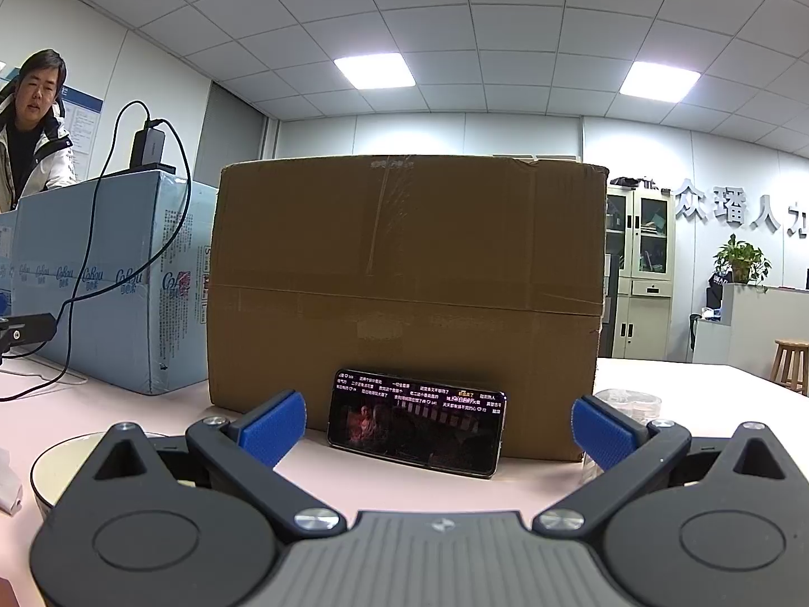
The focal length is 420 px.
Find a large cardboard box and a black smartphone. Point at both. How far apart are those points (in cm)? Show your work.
Large cardboard box: pixel (462, 271), depth ≈ 37.1 cm
Black smartphone: pixel (434, 426), depth ≈ 34.8 cm
Difference across the image ≈ 13.5 cm
Depth difference = 37.1 − 34.8 = 2.3 cm
Straight-line distance = √(difference across the image² + depth difference²) = √(13.5² + 2.3²) = 13.7 cm
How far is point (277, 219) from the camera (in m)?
0.399
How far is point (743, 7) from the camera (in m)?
1.511
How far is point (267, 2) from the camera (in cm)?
205.2
